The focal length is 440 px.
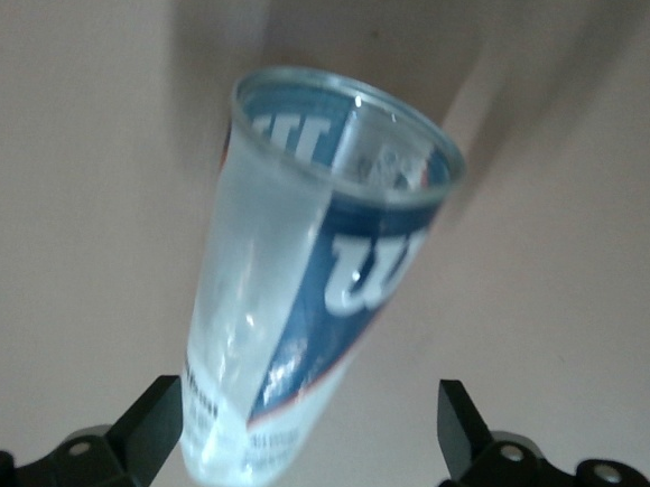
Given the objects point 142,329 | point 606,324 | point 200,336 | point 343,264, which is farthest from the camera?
point 142,329

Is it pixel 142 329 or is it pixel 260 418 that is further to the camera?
pixel 142 329

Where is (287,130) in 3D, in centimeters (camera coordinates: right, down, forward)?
(-1.4, -4.1, 15.9)

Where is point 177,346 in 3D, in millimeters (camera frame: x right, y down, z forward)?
(-86, 60, 257)

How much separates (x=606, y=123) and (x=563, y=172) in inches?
0.94

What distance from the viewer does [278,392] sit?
16.5cm

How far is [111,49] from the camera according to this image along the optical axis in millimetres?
158

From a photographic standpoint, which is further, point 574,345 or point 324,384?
point 574,345

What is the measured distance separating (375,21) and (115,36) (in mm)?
92

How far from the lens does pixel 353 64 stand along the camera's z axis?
156mm

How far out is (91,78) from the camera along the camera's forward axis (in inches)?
6.48

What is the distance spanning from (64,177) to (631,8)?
22.6 cm

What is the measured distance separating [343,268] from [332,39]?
0.268 ft

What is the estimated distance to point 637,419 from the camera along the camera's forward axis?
0.273 m

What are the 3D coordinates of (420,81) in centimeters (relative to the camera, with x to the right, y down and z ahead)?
(3.5, -6.0, 15.8)

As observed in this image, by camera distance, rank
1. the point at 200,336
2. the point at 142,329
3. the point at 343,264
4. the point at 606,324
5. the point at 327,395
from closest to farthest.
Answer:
the point at 343,264, the point at 200,336, the point at 327,395, the point at 606,324, the point at 142,329

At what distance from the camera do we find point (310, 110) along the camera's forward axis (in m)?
0.157

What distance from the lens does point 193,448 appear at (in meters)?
0.191

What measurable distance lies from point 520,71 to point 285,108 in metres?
0.086

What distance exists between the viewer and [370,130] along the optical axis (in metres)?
0.160

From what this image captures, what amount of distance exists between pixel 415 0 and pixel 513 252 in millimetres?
120

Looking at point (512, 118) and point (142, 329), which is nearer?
point (512, 118)

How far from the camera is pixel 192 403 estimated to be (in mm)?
177
